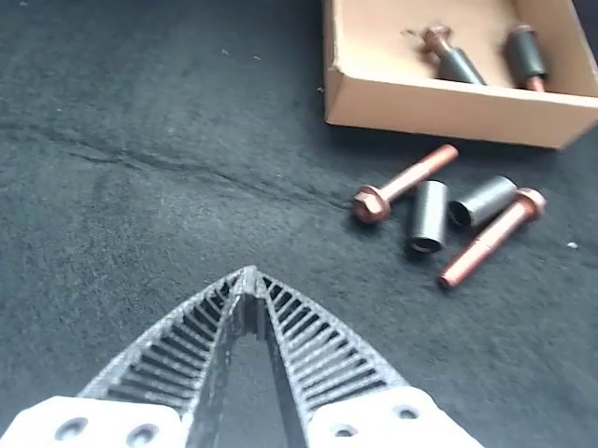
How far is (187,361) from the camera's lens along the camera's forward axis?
3.65 inches

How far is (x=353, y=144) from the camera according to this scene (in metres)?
0.240

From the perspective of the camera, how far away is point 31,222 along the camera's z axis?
193 mm

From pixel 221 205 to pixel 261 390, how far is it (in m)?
0.088

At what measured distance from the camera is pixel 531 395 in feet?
0.633

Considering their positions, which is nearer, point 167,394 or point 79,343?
point 167,394

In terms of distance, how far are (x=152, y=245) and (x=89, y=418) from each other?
0.131m

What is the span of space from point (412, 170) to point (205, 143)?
112 millimetres

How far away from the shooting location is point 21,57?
9.18 inches

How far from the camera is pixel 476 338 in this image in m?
0.198

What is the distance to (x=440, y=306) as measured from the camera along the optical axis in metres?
0.203

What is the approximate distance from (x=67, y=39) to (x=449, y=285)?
247 mm

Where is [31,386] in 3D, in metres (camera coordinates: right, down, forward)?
(-0.100, 0.066, 0.164)

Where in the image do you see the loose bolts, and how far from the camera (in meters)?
(403, 182), 0.222 meters

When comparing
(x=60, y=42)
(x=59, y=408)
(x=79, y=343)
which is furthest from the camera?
(x=60, y=42)

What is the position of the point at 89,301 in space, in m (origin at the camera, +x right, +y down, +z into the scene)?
(-0.086, 0.036, 0.181)

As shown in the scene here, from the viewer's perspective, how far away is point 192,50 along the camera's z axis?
25.5 centimetres

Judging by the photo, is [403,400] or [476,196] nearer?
[403,400]
